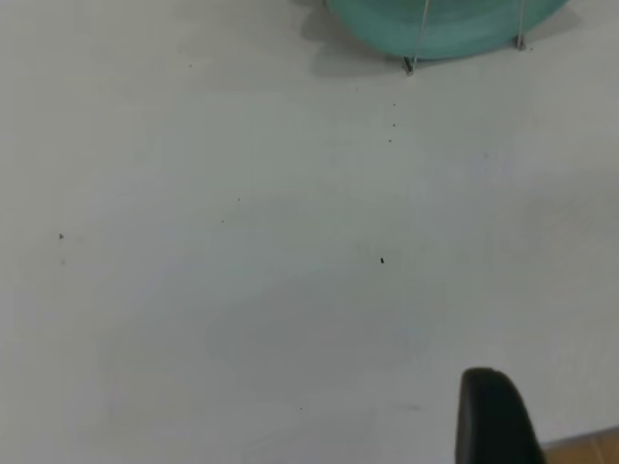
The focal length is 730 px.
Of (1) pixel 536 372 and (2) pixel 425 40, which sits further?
(2) pixel 425 40

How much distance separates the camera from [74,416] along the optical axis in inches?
17.34

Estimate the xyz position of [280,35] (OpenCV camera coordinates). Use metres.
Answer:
(-0.022, -0.152, 0.573)

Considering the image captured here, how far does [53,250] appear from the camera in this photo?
49.8 centimetres

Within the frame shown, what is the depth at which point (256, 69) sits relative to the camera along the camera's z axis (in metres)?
0.559

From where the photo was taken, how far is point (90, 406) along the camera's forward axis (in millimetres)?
443

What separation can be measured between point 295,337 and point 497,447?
35.8 cm

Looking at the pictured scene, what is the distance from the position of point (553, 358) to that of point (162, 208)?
0.273 m

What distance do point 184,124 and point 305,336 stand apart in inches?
7.46

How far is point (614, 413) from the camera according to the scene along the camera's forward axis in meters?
0.415

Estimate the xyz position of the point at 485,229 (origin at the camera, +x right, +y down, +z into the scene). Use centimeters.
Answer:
(11.5, -0.2, 47.9)

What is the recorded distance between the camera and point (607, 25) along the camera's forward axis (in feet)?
1.805

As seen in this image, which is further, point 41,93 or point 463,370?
point 41,93

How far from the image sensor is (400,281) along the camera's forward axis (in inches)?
18.31

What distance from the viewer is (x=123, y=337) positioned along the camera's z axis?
462 millimetres

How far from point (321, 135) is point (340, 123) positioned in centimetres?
1.7

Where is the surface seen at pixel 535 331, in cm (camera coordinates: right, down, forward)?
(13.7, 6.1, 44.2)

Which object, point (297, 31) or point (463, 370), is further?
point (297, 31)

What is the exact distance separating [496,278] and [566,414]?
93 mm

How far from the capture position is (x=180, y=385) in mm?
444

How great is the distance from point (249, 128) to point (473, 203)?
0.169m
